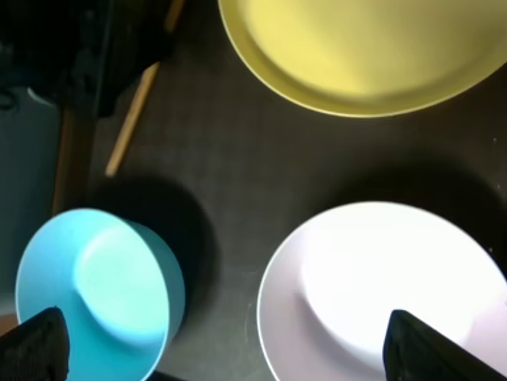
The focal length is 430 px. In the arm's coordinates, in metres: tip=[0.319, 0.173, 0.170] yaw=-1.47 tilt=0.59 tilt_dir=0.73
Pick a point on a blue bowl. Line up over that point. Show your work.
Blue bowl: at (100, 271)
Going straight down, the gripper lands at: (327, 261)
Offset right in the image ≈ -0.163 m
Offset up in the image ≈ -0.016 m
Image right, in the arm's axes = (cos(yaw), sin(yaw)) = (cos(-1.47), sin(-1.47)) = (0.101, -0.995)
Image up, in the arm's axes = (-sin(yaw), cos(yaw)) = (0.995, 0.101)
Move = offset right × image right + offset up × image up = -0.163 × (0.101, -0.995) + (-0.016) × (0.995, 0.101) = (-0.032, 0.161) m
Target = tip + move = (0.319, 0.173) + (-0.032, 0.161) = (0.287, 0.334) m
Distance to move = √((-0.032)² + 0.161²) = 0.164 m
Lined up already (within 0.02 m)? 0.164 ≥ 0.02, so no
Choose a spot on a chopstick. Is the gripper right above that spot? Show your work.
Chopstick: at (174, 20)
Going straight down, the gripper lands at: (327, 261)
Offset right in the image ≈ -0.105 m
Offset up in the image ≈ 0.163 m
Image right, in the arm's axes = (cos(yaw), sin(yaw)) = (cos(-1.47), sin(-1.47)) = (0.101, -0.995)
Image up, in the arm's axes = (-sin(yaw), cos(yaw)) = (0.995, 0.101)
Move = offset right × image right + offset up × image up = -0.105 × (0.101, -0.995) + 0.163 × (0.995, 0.101) = (0.152, 0.121) m
Target = tip + move = (0.319, 0.173) + (0.152, 0.121) = (0.471, 0.294) m
Distance to move = √(0.152² + 0.121²) = 0.194 m
Lined up (within 0.02 m)? 0.194 ≥ 0.02, so no
